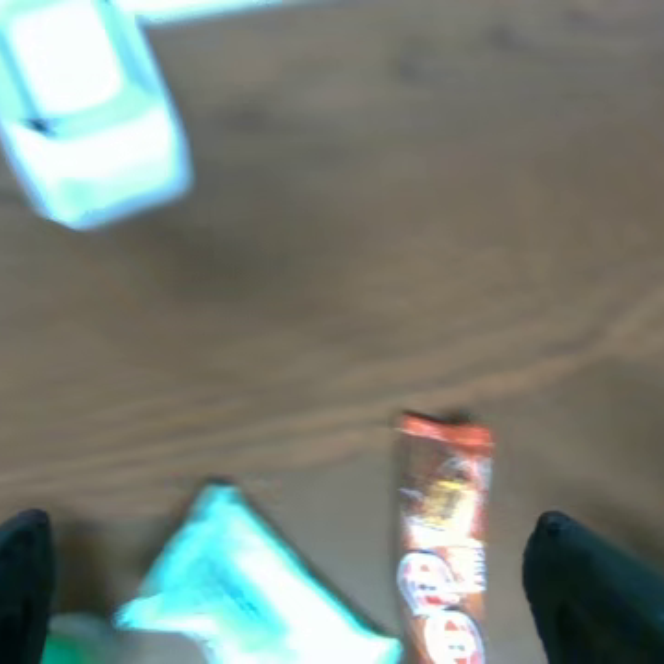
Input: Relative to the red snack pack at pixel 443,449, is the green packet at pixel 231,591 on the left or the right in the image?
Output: Left
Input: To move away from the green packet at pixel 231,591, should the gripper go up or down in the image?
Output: Up
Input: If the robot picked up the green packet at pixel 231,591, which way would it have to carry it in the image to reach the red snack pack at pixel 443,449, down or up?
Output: Up
